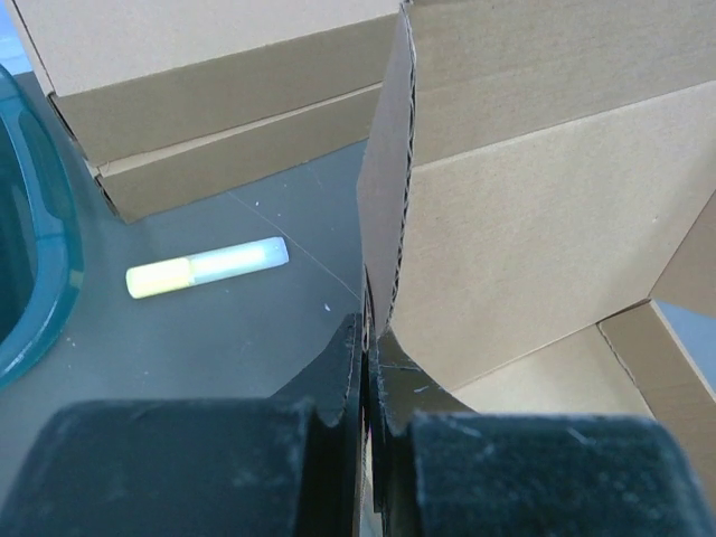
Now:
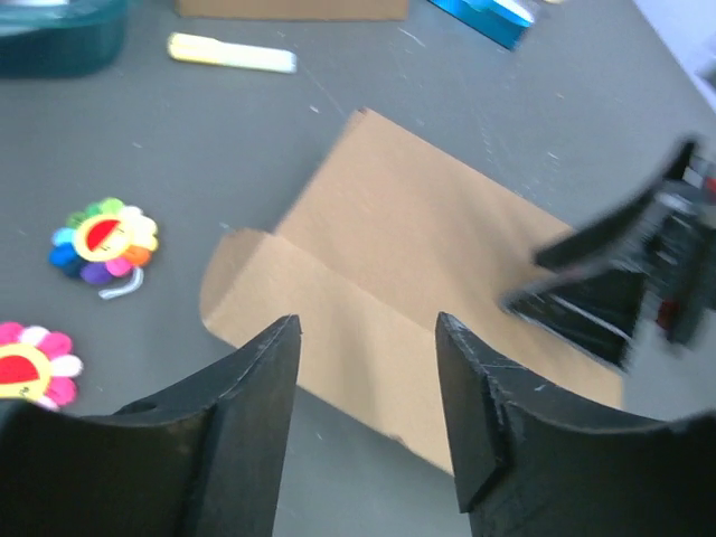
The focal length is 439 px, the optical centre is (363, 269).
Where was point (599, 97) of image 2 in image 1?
hidden
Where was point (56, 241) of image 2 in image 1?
out of view
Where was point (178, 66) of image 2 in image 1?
[143, 304]
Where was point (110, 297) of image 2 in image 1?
out of view
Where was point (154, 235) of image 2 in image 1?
out of view
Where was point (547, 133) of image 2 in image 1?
hidden
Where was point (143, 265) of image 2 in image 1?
out of view
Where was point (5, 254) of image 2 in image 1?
out of view
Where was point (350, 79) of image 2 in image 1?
[357, 244]
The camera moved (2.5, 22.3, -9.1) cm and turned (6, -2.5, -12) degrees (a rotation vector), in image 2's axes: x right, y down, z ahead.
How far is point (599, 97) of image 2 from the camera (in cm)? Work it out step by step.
Match in image 1: hidden, so can't triangulate
Depth by eye ≈ 56.3 cm
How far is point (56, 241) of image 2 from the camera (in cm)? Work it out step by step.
Match in image 1: out of view, so can't triangulate
Depth by eye ≈ 31.6 cm
